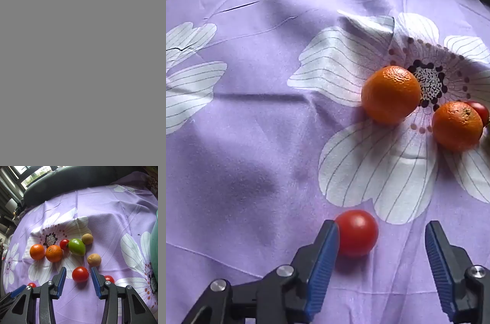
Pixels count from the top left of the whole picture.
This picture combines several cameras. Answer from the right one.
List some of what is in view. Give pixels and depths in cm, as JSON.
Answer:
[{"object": "red tomato", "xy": [355, 233], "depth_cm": 12.3}]

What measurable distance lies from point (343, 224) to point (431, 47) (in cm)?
18.1

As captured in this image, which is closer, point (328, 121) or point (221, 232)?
point (221, 232)

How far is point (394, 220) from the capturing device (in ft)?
0.484

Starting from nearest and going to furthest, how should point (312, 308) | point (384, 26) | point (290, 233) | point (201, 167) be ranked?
point (312, 308) → point (290, 233) → point (201, 167) → point (384, 26)

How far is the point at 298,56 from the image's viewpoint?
0.587 feet

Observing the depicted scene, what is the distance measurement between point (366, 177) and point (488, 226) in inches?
4.21

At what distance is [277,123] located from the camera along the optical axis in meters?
0.146

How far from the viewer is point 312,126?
146 mm

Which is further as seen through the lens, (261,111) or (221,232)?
(261,111)

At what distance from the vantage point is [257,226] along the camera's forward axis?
0.402 feet

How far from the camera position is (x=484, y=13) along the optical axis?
0.303 metres

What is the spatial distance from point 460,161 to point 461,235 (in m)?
0.064

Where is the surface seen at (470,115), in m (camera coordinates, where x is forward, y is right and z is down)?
(0.152, 0.107, -0.037)

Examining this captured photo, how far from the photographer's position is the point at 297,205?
12.6cm

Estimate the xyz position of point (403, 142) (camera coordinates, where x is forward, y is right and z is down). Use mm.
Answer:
(176, 58, -16)

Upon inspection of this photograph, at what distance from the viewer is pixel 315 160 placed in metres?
0.146

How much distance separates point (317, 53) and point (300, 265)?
0.501ft
